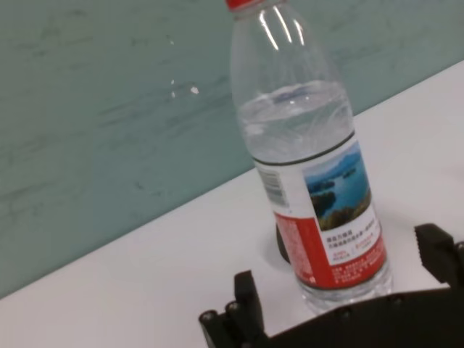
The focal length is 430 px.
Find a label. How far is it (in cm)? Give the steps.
Pixel: (320, 196)
Opposite edges: (279, 229), (372, 204)
Apparent size = √((372 − 279)² + (229 − 204)²) = 96 px
Actual size ≈ 5.7 cm
Depth = focal length × actual size ÷ apparent size = 430 × 5.7 ÷ 96 = 25.5 cm
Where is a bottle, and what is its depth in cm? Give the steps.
Pixel: (292, 103)
Opposite edges: (254, 161), (354, 133)
Apparent size = √((354 − 254)² + (161 − 133)²) = 104 px
Actual size ≈ 5.8 cm
Depth = focal length × actual size ÷ apparent size = 430 × 5.8 ÷ 104 = 24.0 cm
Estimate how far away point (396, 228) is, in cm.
36.4
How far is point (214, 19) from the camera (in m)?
0.50
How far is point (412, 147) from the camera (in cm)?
48.4
